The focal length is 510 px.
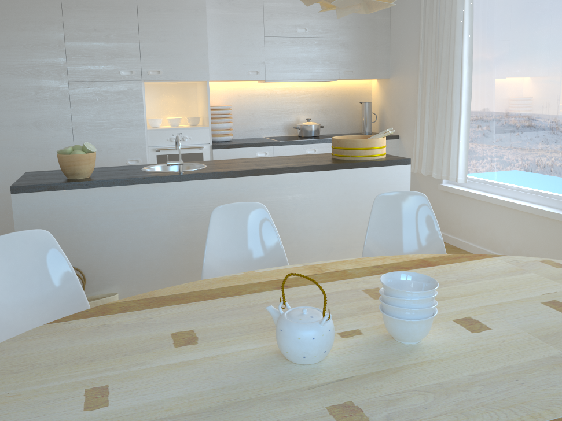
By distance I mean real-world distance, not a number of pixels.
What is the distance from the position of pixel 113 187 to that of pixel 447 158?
9.63ft

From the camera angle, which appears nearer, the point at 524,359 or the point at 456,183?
the point at 524,359

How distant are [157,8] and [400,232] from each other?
3.09 metres

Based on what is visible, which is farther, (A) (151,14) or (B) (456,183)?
(B) (456,183)

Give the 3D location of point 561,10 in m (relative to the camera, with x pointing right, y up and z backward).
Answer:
(1.93, 1.38, -3.45)

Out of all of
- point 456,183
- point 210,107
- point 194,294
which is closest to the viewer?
point 194,294

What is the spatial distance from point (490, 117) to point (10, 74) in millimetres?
3952

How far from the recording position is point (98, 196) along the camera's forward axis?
2.80 metres

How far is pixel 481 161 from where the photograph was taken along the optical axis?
4.38 m

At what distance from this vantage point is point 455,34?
424 centimetres

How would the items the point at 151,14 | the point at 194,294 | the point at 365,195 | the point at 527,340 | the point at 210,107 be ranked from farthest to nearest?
the point at 210,107 > the point at 151,14 > the point at 365,195 > the point at 194,294 > the point at 527,340

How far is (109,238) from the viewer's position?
287cm

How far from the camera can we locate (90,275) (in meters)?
2.87

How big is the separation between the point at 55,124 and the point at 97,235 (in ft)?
6.26

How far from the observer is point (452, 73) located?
4315 millimetres

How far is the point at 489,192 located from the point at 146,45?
126 inches

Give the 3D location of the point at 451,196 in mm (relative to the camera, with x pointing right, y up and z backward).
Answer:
(1552, 125, -4673)

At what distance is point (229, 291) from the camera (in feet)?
5.74

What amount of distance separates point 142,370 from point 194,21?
3.86 metres

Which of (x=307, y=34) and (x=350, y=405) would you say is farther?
(x=307, y=34)

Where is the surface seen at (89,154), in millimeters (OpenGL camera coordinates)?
(-1063, 310, -2828)

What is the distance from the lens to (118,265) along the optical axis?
2913 millimetres

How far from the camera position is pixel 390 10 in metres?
5.29
